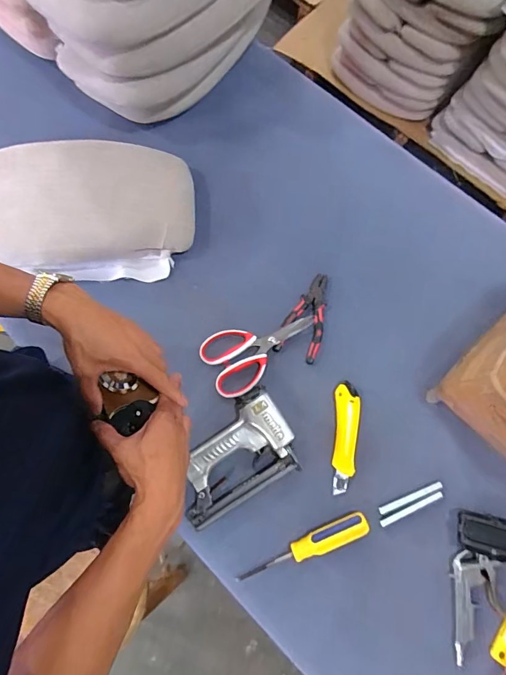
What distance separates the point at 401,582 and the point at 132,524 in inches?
16.25

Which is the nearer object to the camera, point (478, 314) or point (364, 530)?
point (364, 530)

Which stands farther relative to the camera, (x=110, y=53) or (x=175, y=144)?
(x=175, y=144)

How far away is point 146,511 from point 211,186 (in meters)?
0.598

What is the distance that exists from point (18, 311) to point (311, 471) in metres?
0.460

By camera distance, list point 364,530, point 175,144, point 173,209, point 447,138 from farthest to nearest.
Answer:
point 447,138
point 175,144
point 173,209
point 364,530

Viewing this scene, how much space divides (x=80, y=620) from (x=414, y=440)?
497mm

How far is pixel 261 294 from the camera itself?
0.694m

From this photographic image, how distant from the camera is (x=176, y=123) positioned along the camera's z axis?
2.448 feet

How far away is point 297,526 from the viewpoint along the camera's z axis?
0.596 metres

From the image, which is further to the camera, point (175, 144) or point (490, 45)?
point (490, 45)

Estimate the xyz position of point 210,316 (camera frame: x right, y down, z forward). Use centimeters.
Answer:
(-7.6, -3.9, 66.9)

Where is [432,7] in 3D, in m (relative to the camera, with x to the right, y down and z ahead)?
(0.545, -1.014, 1.179)

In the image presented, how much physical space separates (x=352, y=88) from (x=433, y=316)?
1.331m

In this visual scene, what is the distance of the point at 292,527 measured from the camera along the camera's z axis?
1.955 feet

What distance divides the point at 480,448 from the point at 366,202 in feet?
1.561

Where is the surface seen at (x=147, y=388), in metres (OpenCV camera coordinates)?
(-0.138, 0.065, 0.505)

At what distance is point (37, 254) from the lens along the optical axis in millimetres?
614

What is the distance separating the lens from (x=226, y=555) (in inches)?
22.92

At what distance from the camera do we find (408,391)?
2.102 ft

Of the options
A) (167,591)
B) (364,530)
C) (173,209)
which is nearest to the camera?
(364,530)

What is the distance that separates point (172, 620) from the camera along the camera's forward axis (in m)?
1.266

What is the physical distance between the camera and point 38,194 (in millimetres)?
632
